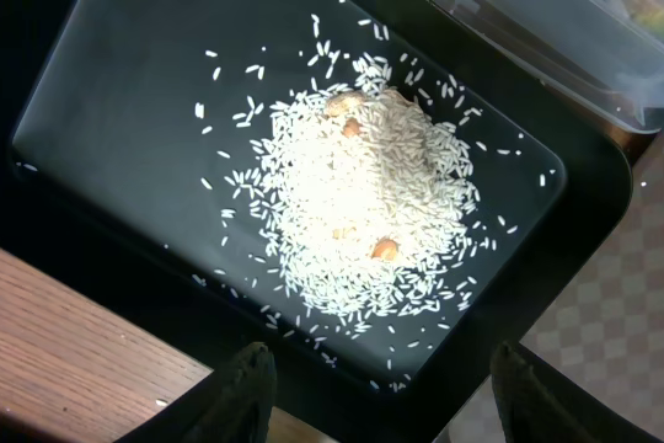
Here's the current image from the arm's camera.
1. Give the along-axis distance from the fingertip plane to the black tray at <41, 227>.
The black tray at <41, 227> is 0.101 meters ahead.
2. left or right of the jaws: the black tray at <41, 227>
Left, I think.
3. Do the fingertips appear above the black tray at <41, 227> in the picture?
No.
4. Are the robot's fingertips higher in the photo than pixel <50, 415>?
Yes.
